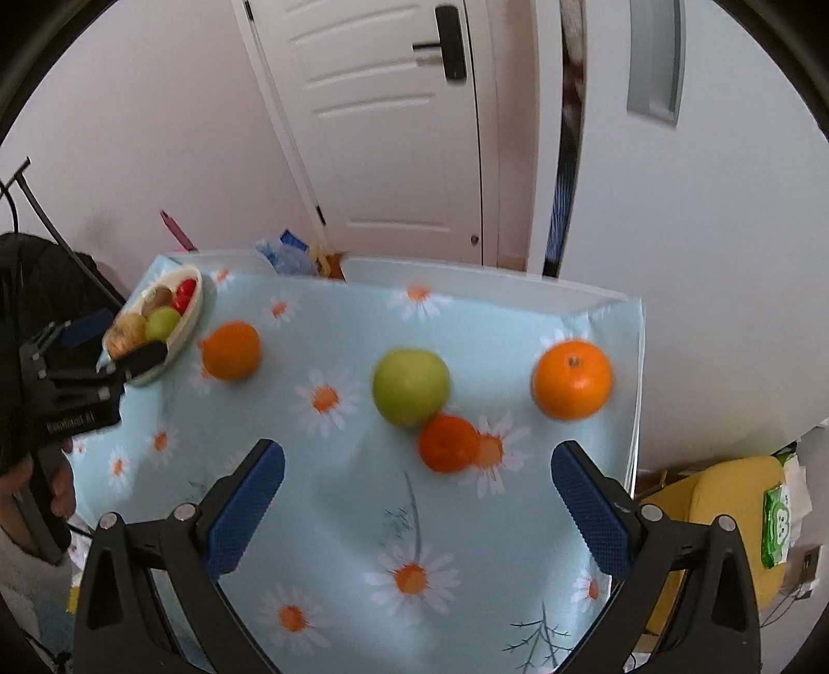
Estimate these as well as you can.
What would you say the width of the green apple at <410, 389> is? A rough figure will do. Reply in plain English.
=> In reality, the green apple at <410, 389> is 5 centimetres wide.
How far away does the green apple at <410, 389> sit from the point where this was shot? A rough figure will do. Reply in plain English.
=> From the viewpoint of this photo, the green apple at <410, 389> is 20 centimetres away.
